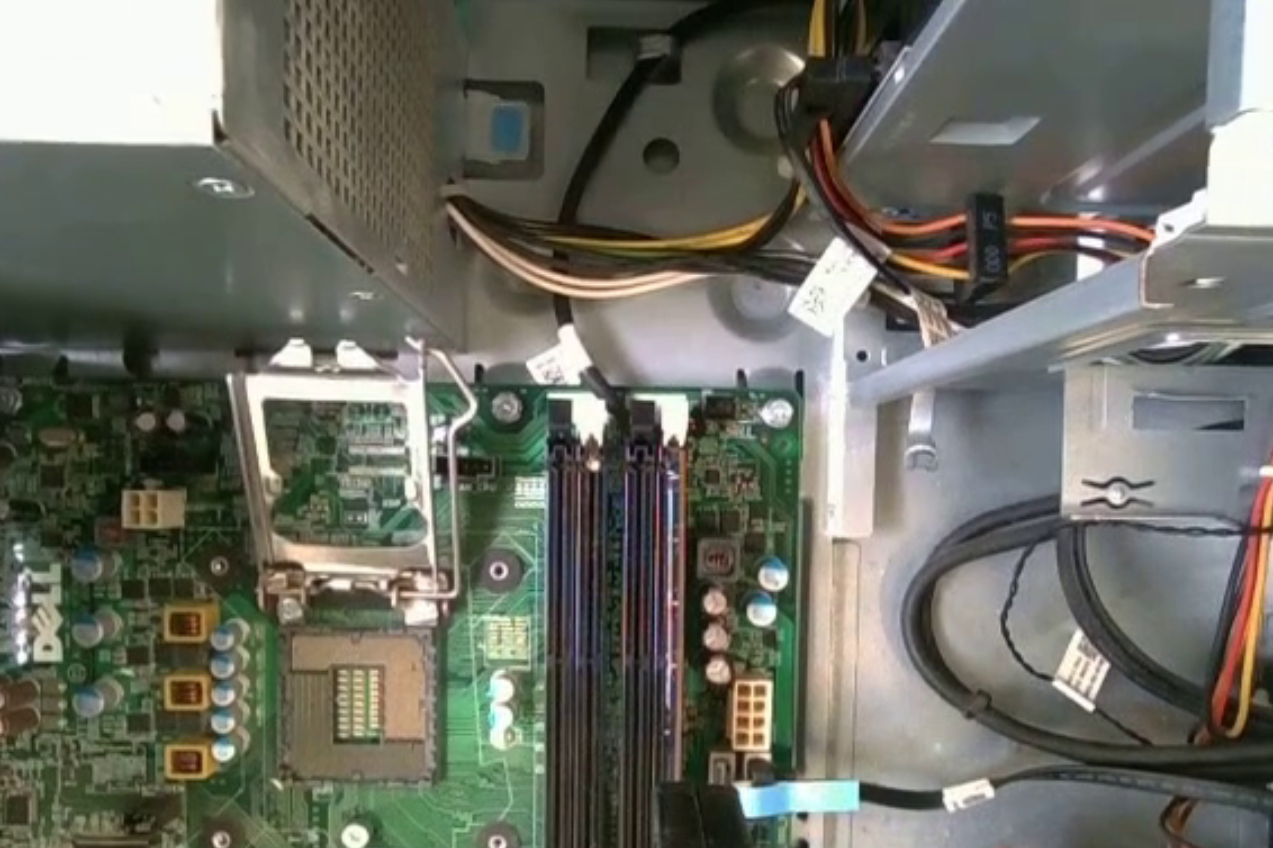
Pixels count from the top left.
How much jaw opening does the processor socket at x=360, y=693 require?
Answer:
Close to 4.0 centimetres.
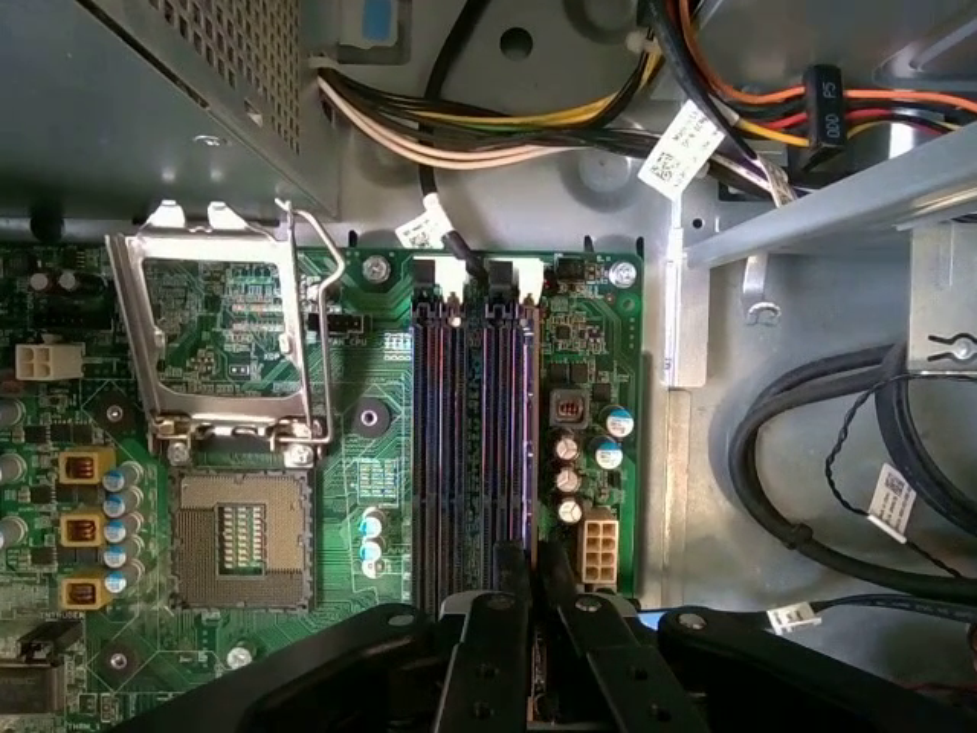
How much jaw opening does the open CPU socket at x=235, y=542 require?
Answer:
Close to 4.0 centimetres.
